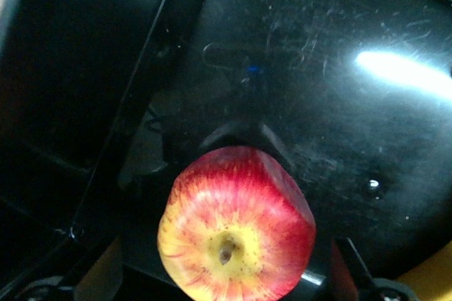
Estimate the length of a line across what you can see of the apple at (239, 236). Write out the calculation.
True span: about 6.8 cm
Endpoints: (182, 172), (288, 292)
Apparent span = sqrt((288 - 182)^2 + (292 - 172)^2) = 160 px
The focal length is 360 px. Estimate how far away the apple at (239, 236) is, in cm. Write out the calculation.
Distance = focal length * true span / apparent span = 360 * 6.8 / 160 = 15.3 cm
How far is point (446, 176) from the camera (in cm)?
20.2
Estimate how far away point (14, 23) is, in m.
0.096
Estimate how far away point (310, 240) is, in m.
0.147
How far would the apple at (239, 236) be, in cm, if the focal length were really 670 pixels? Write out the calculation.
Distance = focal length * true span / apparent span = 670 * 6.8 / 160 = 28.5 cm
